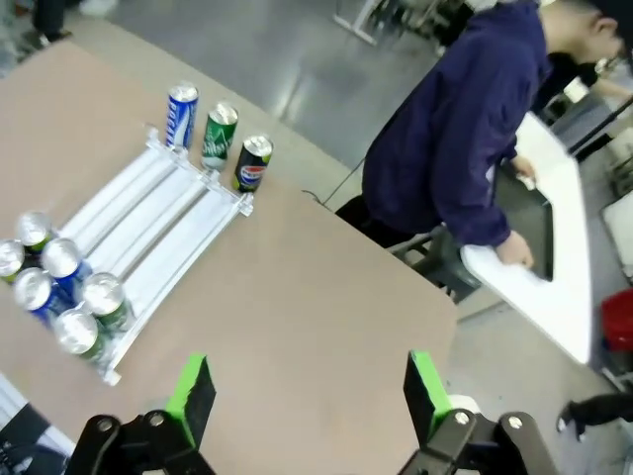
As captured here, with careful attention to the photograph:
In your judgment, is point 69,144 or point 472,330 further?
point 472,330

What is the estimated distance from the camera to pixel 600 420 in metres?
1.66

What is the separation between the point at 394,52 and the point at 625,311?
10.381ft

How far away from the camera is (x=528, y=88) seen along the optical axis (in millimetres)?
581

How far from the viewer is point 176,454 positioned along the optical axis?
87 millimetres

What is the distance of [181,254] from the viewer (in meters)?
0.55

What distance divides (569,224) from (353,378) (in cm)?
111.0

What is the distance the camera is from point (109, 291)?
356mm

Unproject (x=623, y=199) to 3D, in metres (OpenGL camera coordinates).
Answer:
(3.595, 0.530, -3.086)

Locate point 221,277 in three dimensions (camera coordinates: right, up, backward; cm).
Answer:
(-15.4, -5.3, -56.1)

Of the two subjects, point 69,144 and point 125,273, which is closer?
point 125,273

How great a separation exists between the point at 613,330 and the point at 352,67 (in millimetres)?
3123

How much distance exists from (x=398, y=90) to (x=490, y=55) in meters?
2.36

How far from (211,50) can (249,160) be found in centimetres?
206.8

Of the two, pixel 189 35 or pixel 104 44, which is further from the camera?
pixel 189 35

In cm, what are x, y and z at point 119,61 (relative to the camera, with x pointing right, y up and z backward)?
(-124.4, 114.8, -181.3)

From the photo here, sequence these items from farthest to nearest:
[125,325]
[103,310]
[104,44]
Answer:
[104,44]
[125,325]
[103,310]

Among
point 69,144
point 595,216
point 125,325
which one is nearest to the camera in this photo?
point 125,325

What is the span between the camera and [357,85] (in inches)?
99.73

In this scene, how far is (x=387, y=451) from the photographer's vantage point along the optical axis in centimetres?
53.1

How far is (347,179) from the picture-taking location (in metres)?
2.05

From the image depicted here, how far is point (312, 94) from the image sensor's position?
7.493 ft

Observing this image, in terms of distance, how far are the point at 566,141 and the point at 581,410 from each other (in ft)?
6.10
